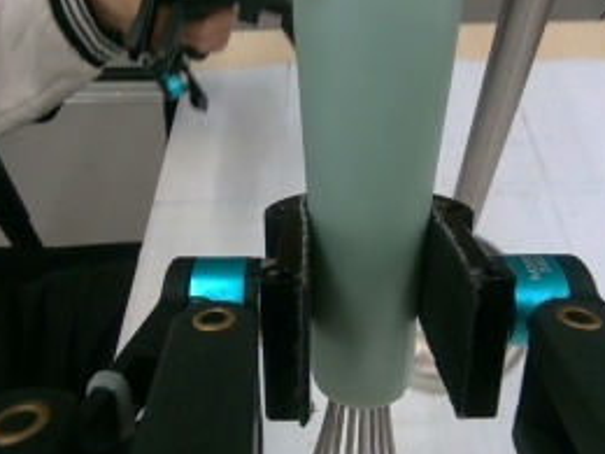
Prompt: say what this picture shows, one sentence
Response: A black gripper with blue collars is holding a pale green handle that has thin metal wires coming out of its lower end, above a white surface.

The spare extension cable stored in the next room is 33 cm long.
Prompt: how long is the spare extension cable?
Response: The spare extension cable is 33 cm long.

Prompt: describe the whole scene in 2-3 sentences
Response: Two black gripper jaws are clamped on a pale green cylindrical handle with metal wires at the bottom, over a white tabletop. A slanted metal rod stands to the right, with a round metallic object partly hidden behind the right jaw. At the upper left, a person's arm in a light sleeve with striped cuff reaches in beside some black equipment.

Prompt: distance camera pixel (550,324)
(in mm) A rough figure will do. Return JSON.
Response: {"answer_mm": 67}

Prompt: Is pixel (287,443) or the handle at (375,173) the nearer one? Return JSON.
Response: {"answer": "handle at (375,173)"}

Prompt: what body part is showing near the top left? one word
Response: Hand

